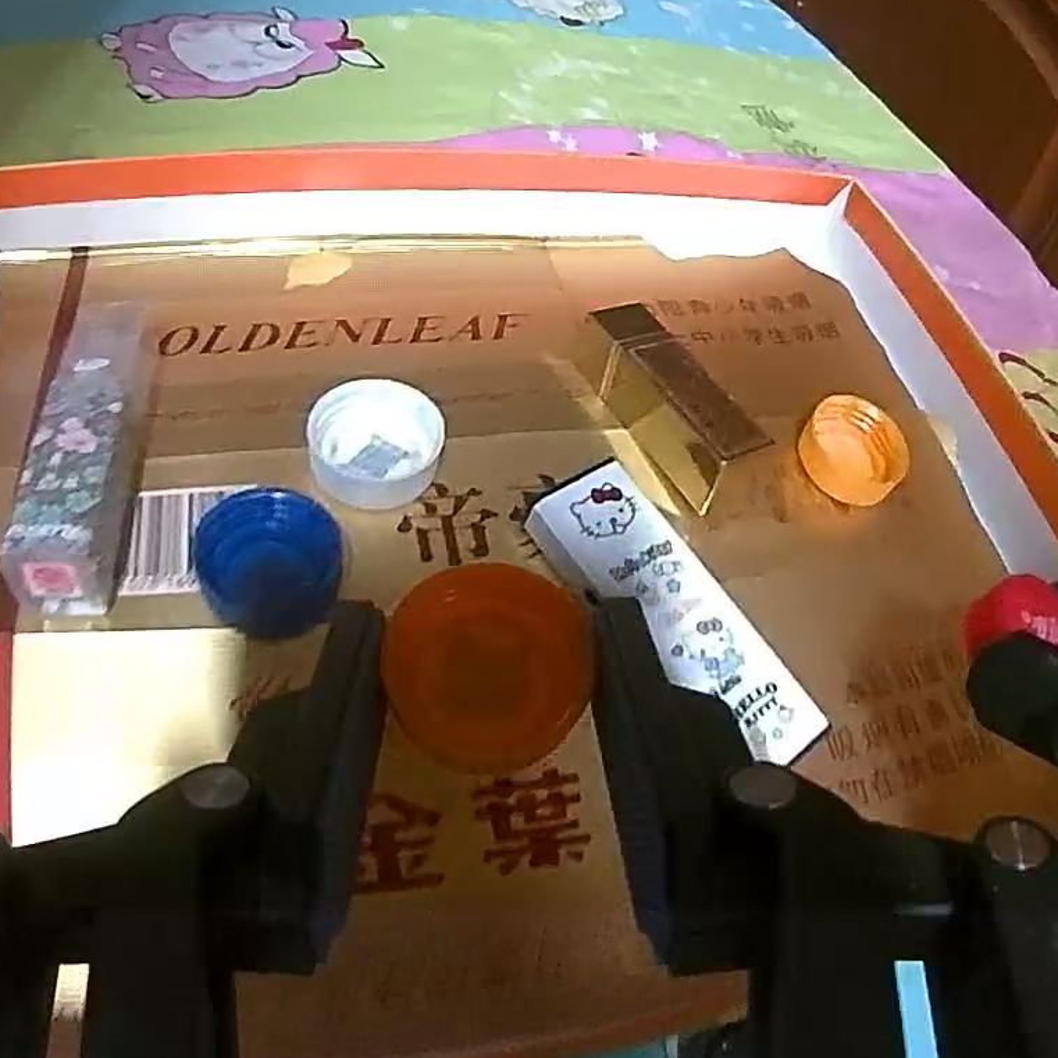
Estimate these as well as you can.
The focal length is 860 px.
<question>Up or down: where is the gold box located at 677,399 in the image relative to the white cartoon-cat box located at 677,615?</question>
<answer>up</answer>
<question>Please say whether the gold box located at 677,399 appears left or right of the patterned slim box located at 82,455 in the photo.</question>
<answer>right</answer>
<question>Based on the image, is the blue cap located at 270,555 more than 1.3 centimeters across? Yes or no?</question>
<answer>yes</answer>
